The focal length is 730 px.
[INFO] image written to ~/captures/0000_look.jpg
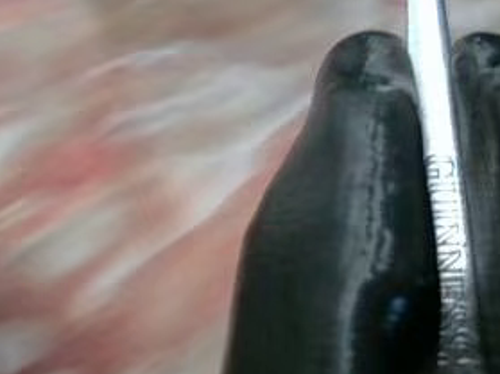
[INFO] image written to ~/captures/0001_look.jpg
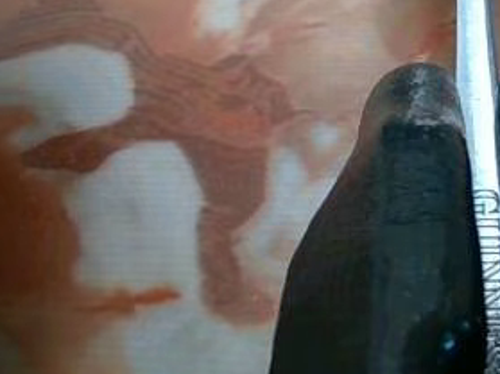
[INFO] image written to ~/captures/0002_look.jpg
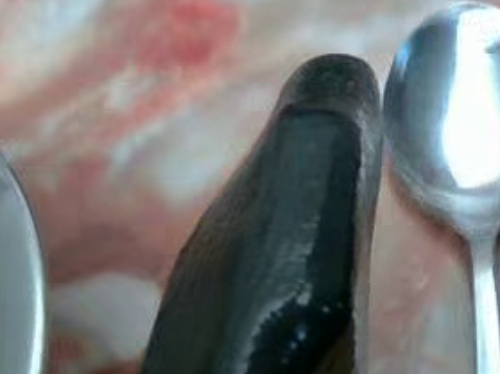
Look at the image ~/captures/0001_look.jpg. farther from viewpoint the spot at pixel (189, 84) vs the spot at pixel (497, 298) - The spot at pixel (189, 84)
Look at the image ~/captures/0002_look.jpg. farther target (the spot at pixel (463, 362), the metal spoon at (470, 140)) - The metal spoon at (470, 140)
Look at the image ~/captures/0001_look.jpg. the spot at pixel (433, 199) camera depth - 69 mm
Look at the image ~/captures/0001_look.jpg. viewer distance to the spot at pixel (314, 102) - 118 mm
